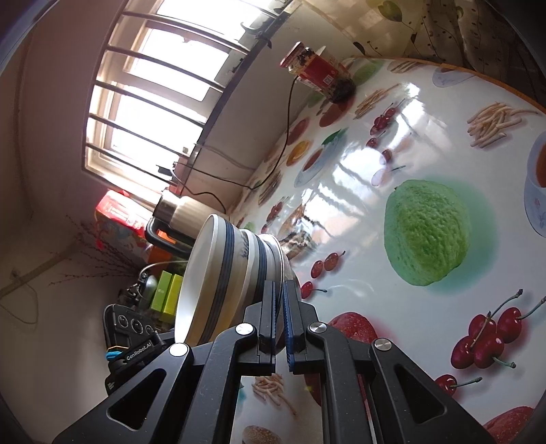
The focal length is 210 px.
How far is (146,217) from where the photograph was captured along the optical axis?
2.541 feet

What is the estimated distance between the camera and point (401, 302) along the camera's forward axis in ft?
0.40

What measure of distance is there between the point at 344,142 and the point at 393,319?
0.24m

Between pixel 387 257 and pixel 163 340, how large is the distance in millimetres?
220

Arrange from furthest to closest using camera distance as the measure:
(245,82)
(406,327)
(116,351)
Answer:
(245,82) → (116,351) → (406,327)

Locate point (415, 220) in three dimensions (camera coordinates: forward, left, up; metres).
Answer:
(0.134, -0.110, 0.009)

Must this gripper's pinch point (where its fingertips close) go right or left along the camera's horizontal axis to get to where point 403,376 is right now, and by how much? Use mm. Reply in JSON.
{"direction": "right", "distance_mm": 45}

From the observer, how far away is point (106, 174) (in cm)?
72.2

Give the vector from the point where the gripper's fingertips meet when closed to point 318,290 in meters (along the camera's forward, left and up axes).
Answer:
(0.073, -0.045, -0.022)

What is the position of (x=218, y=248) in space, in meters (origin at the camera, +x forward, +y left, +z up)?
(0.124, 0.033, -0.010)

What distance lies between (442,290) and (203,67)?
0.79 m

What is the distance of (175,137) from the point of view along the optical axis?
633mm

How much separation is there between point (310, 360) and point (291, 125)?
60.4 cm

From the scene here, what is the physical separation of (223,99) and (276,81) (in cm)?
16.8

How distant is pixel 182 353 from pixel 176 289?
2.262 feet

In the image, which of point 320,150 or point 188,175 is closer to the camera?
point 320,150

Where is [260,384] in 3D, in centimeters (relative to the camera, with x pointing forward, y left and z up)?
(20.6, 1.5, -18.5)

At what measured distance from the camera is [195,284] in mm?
196

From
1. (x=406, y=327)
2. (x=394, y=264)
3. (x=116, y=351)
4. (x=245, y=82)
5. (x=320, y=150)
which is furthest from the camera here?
(x=245, y=82)

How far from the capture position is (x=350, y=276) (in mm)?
174

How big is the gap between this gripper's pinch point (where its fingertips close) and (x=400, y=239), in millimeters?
104

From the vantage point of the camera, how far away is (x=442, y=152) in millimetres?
123

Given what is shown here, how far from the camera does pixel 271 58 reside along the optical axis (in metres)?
0.43

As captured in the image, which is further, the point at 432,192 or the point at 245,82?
the point at 245,82

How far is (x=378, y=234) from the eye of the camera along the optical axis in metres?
0.16

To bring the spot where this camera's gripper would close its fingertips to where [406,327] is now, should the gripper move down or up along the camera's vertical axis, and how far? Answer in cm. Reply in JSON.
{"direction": "down", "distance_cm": 2.7}
